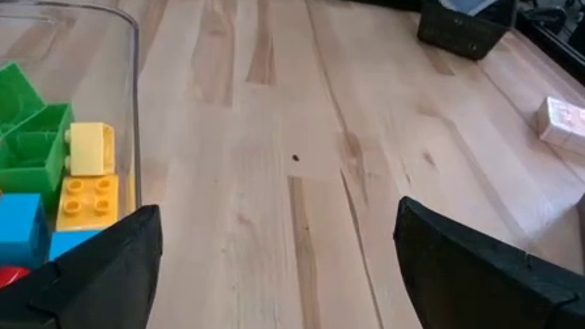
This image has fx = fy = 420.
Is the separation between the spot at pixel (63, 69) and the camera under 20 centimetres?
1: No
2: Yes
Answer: 1
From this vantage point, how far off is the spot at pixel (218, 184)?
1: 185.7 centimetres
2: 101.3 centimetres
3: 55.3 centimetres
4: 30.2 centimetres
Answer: 4
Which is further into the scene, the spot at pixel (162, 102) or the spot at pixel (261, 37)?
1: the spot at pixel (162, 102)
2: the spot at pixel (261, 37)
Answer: 2
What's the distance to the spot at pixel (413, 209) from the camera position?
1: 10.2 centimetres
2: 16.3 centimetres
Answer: 1
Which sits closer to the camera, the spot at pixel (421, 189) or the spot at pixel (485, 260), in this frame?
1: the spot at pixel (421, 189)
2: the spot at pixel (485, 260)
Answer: 2
